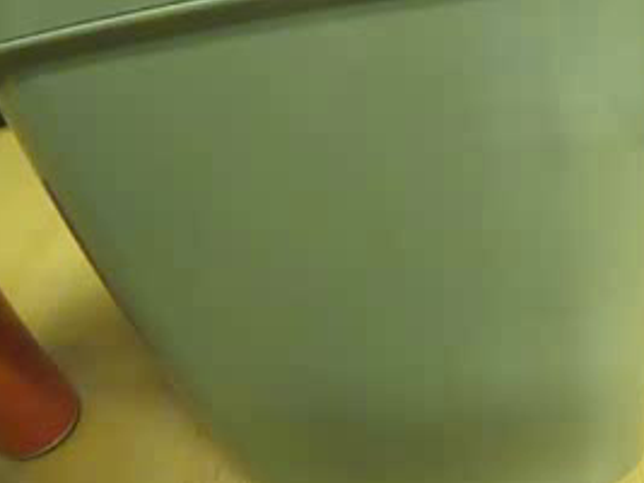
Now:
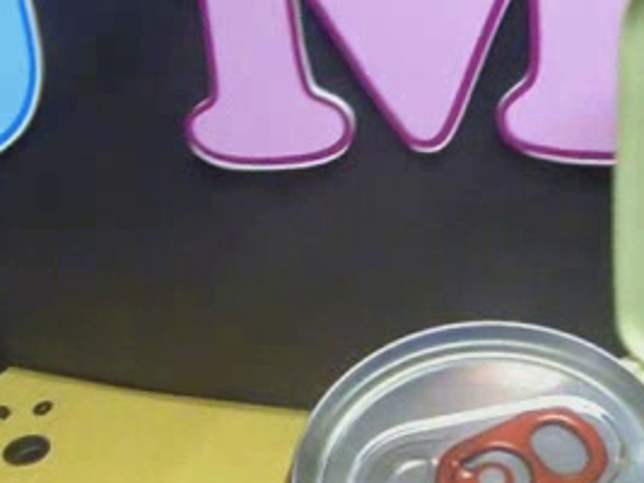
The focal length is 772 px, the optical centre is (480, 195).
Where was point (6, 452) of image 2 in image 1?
out of view
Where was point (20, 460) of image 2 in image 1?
out of view
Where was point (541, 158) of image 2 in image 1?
out of view
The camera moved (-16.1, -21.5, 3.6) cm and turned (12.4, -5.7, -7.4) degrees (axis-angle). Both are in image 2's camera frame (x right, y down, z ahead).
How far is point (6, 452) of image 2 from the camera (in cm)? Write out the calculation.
In image 1: out of view, so can't triangulate
Estimated depth: about 65.0 cm
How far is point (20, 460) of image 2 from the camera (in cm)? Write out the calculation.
In image 1: out of view, so can't triangulate
Estimated depth: about 63.9 cm
